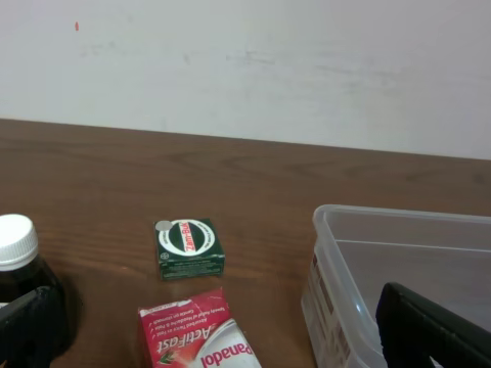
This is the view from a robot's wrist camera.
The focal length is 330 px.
Prompt: What distance is the white cap from the camera at?
Response: 7.6 inches

Prompt: What is the full left/right, up/down, forward/back move of the jaws toward the red Panadol packet?
Response: 0.5 inches to the left, 5.1 inches down, 3.6 inches forward

Prompt: Is the bottle positioned to the left or right of the gripper in this frame?
Response: left

Prompt: Compared with the jaws, is the white cap on the left or the right?
Response: left

Prompt: Measured only along the gripper's pointing direction, how far away from the fingertips is the bottle?
Response: 3.4 inches

Prompt: 10 inches forward along the gripper axis — would that still leave it short of the small green box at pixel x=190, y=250?
Response: no

